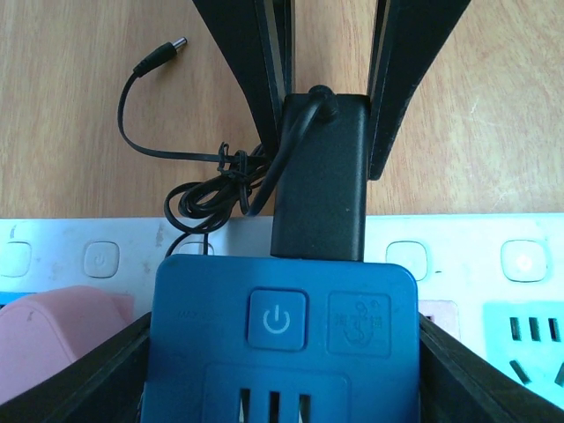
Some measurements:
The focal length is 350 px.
> Farther one, the loose coil @ (x=216, y=181) or the blue adapter cube @ (x=282, y=327)? Answer in a sentence.
The loose coil is further away.
> Pixel (x=498, y=122) or pixel (x=326, y=192), which one's closer? Answer in a sentence.
The nearer one is pixel (x=326, y=192).
> Which of these is closer to the viewer: pixel (x=72, y=134) or pixel (x=362, y=264)? Tell me briefly.
Pixel (x=362, y=264), by the look of it.
> How far does pixel (x=322, y=216) lie from the point of view of this shot in centimeters? Tell me briefly.
9.3 cm or so.
> Tell me how far into the scene pixel (x=479, y=53) sits, measured from the camera. Give it in centimeters. Tell me briefly.
Around 17.6 cm.
> camera to pixel (x=57, y=247) distance pls
Give it in centimeters. Answer in a sentence.
I'd say 14.9 cm.
